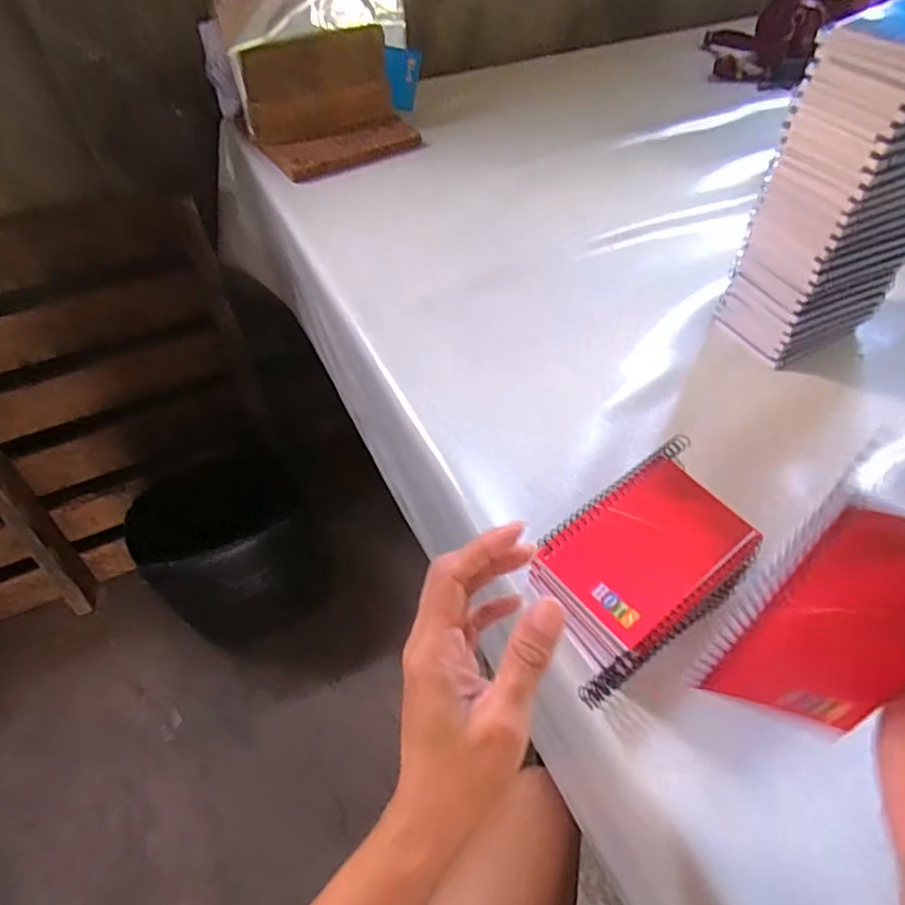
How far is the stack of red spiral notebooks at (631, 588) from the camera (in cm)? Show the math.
Edges: (578, 690), (757, 551)
True span ≈ 15.8 cm
Span in the image = √((757 - 578)² + (690 - 551)²) = 227 px
Focal length ≈ 590 px
Depth = focal length · true span / span in the image = 590 · 15.8 / 227 = 41.1 cm
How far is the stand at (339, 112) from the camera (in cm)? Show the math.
Edges: (245, 124), (388, 80)
True span ≈ 20.6 cm
Span in the image = √((388 - 245)² + (124 - 80)²) = 150 px
Depth = focal length · true span / span in the image = 590 · 20.6 / 150 = 81.0 cm
